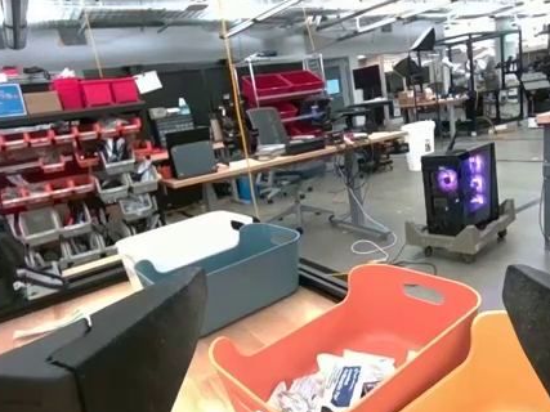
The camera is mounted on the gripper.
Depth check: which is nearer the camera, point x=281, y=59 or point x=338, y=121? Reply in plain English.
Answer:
Point x=338, y=121.
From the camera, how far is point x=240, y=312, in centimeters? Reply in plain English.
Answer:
Approximately 53cm.
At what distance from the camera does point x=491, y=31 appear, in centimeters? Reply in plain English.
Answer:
Around 466cm.
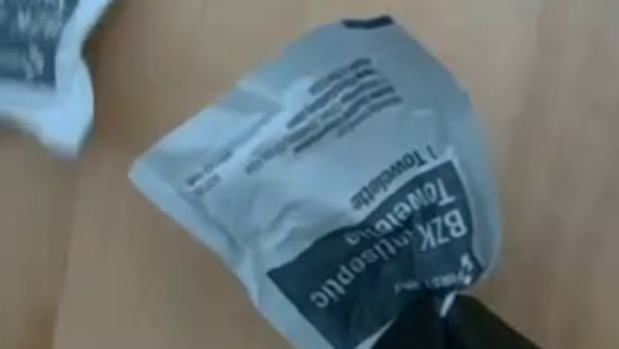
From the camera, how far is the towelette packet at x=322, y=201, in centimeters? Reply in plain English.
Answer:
Approximately 11cm.
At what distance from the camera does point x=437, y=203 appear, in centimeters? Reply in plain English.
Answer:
Around 10cm.
